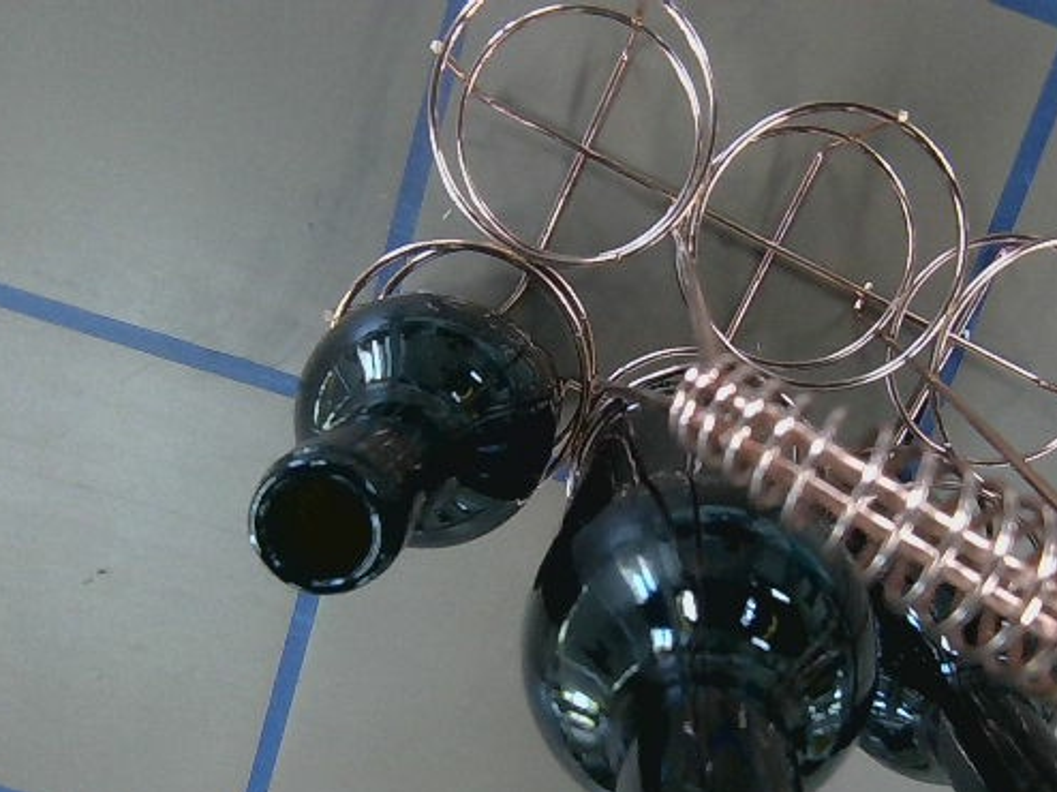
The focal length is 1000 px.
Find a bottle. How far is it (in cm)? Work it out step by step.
Position in the image: (429, 397)
Endpoints: (295, 410), (524, 500)
Size in pixels = sqrt((524 - 295)^2 + (500 - 410)^2) = 246 px
True size ≈ 6.7 cm
Depth = focal length * true size / size in pixels = 1000 * 6.7 / 246 = 27.2 cm
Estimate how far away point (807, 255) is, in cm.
41.9
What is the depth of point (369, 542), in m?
0.186
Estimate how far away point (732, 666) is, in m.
0.179
